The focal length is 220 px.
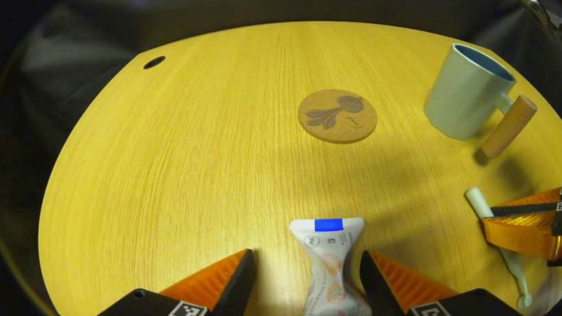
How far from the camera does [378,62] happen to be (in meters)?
0.29

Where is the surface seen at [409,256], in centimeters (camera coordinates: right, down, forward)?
(9.9, 8.8, 13.4)

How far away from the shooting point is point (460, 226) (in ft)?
0.45

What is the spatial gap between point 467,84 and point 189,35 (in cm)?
59.3

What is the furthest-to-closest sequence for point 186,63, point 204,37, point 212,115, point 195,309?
point 204,37, point 186,63, point 212,115, point 195,309

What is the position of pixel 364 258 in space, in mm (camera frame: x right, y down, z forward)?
(56, 78, 127)

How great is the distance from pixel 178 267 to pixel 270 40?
0.42 metres

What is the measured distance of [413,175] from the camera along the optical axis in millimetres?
176

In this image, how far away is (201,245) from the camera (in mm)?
161

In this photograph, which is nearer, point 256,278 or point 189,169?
point 256,278

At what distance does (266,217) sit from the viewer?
0.17m

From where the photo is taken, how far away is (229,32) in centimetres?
41.8

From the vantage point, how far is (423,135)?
201 mm

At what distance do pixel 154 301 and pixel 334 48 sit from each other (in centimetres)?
41.5

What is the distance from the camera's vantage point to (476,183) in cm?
15.8

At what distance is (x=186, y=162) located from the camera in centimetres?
21.2

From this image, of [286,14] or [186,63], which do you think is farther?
[286,14]

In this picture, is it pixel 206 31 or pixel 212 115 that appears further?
pixel 206 31

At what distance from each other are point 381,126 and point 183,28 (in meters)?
0.54

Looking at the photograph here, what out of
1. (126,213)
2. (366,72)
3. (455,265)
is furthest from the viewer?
(366,72)

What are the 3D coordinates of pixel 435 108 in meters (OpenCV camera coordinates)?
(0.169, -0.067, 0.194)

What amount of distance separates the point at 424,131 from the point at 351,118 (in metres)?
0.09

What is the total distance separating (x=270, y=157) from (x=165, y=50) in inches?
18.02
